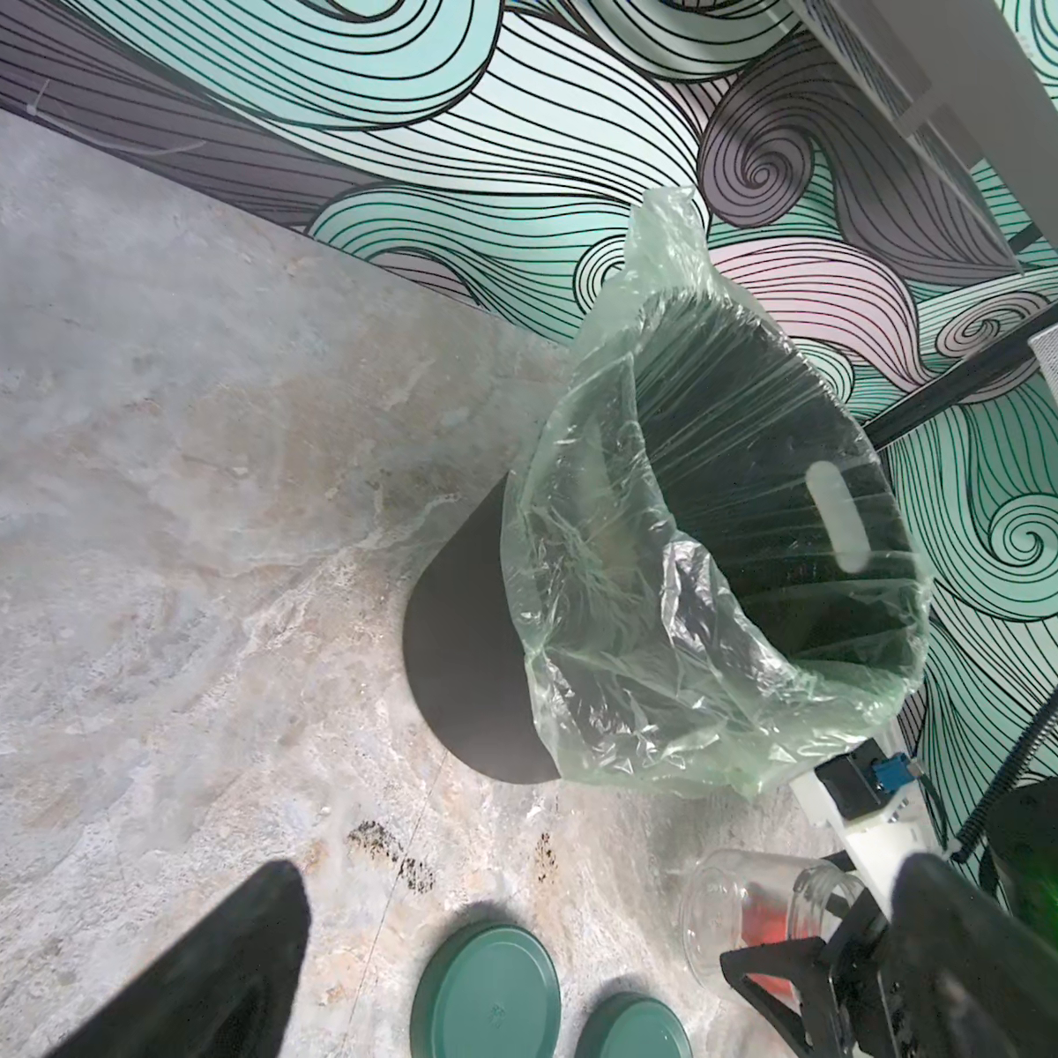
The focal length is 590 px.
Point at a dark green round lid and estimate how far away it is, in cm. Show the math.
Position in the image: (489, 1001)
Opposite edges: (417, 990), (559, 990)
Size in the image = 559 − 417 = 142 px
Physical size ≈ 8.4 cm
Distance = focal length × physical size / size in the image = 590 × 8.4 / 142 = 34.9 cm
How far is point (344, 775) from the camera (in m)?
0.340
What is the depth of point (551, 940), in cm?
37.3
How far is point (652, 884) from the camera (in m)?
0.431
